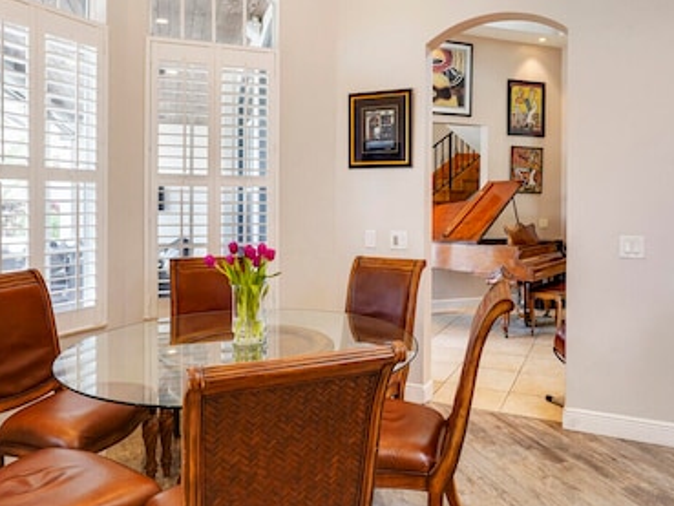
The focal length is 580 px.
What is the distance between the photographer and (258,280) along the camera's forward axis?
2.43m

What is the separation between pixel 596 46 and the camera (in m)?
3.27

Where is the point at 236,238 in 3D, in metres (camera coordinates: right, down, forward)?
(-0.68, -0.11, 3.99)

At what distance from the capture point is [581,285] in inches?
135

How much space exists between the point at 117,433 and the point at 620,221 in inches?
111

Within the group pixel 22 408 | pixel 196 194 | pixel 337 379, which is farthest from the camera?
pixel 196 194

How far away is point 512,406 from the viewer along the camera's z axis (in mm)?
3973

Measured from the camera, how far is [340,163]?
4121mm

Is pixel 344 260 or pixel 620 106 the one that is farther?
pixel 344 260

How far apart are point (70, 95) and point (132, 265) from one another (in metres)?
1.07

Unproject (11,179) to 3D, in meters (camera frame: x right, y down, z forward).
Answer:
(-1.66, -0.38, 3.01)

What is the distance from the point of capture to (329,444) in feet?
4.77

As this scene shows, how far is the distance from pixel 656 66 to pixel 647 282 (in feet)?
4.02

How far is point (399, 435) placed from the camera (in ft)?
7.15

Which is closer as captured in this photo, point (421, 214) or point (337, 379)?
point (337, 379)

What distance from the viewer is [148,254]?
372 centimetres

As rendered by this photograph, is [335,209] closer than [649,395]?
No

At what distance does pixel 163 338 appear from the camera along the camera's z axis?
268 cm

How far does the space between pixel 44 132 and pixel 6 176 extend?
322 millimetres

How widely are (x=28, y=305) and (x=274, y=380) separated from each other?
72.2 inches

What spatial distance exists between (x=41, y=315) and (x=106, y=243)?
91 centimetres

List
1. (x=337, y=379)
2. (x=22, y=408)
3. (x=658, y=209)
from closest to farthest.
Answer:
(x=337, y=379) < (x=22, y=408) < (x=658, y=209)

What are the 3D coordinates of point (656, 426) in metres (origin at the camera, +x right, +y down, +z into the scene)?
(1.83, 0.98, 3.29)
